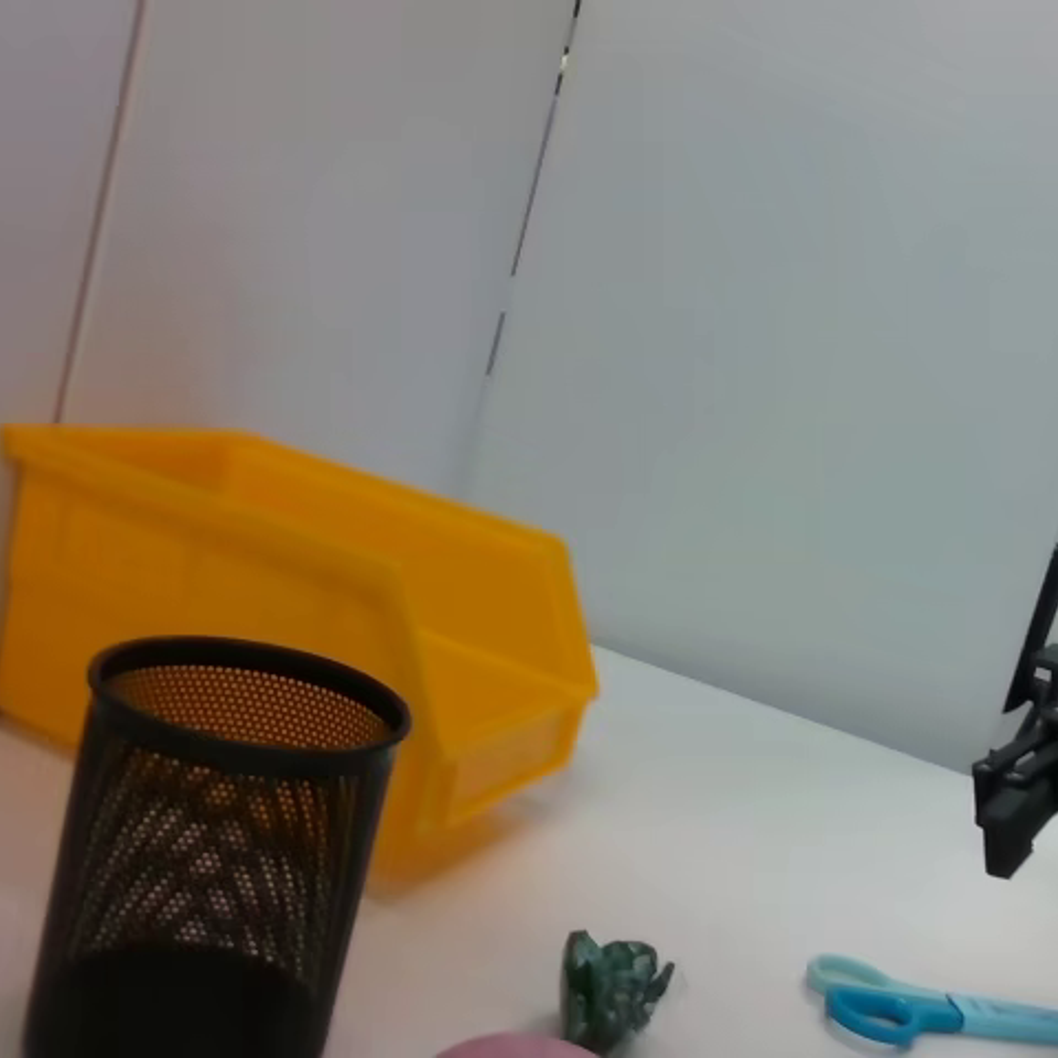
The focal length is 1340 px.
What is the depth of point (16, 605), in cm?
53.9
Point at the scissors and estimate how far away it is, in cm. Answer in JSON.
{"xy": [948, 1017], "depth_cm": 49.9}
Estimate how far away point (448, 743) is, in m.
0.48
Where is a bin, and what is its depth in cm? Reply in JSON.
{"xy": [311, 598], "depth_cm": 48.6}
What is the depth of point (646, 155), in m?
0.90
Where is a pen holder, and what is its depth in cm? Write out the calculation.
Location: (210, 847)
Edges: (63, 835), (362, 890)
Apparent span = √((362 − 63)² + (890 − 835)²) = 304 px
Physical span ≈ 7.5 cm
Distance from the camera = focal length × physical span / apparent span = 1340 × 7.5 / 304 = 33.1 cm
